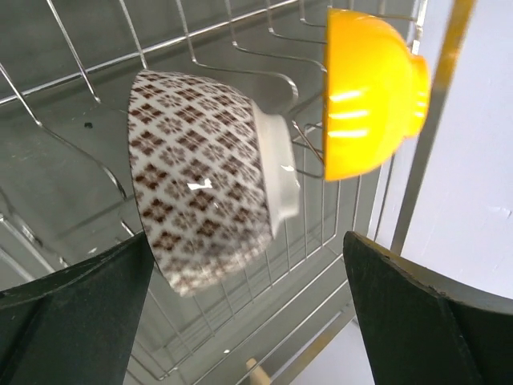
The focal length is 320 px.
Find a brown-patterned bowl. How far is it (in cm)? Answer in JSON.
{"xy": [216, 186], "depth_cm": 12.0}
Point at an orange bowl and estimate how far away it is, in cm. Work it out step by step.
Location: (378, 83)
Endpoints: (375, 167), (378, 18)
Size in pixels = √((378 − 375)² + (167 − 18)²) = 149 px
Real size ≈ 8.8 cm
Distance = focal length × real size / size in pixels = 320 × 8.8 / 149 = 18.9 cm
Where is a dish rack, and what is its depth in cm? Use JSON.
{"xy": [72, 58], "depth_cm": 16.8}
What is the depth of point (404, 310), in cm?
9.0
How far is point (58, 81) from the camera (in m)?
0.169
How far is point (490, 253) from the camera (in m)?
0.429
